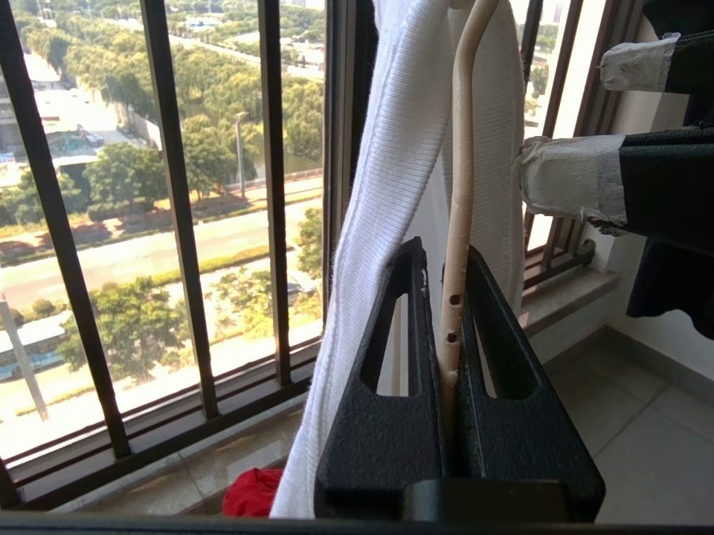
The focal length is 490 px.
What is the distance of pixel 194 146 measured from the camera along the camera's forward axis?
1.904ft

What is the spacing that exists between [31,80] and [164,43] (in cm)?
12.3

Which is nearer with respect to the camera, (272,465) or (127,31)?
(127,31)

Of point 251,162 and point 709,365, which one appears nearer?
point 251,162

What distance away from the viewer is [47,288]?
552mm

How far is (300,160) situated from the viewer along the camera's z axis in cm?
68.7

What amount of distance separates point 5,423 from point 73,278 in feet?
0.69

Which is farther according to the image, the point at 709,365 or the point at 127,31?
the point at 709,365

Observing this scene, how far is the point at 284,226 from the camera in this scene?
2.239ft

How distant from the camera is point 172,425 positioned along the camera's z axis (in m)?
0.74

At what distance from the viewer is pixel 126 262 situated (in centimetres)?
59.4

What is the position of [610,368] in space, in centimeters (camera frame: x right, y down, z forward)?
(74.5, 29.8, 136.1)

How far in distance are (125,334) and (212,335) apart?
119mm

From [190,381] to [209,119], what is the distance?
391mm

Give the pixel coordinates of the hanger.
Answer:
[460,186]

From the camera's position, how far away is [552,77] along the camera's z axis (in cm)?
95.8

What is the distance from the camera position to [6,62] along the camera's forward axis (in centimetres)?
43.9

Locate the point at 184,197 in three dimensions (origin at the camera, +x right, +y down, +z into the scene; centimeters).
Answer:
(-20.2, -8.2, 58.3)
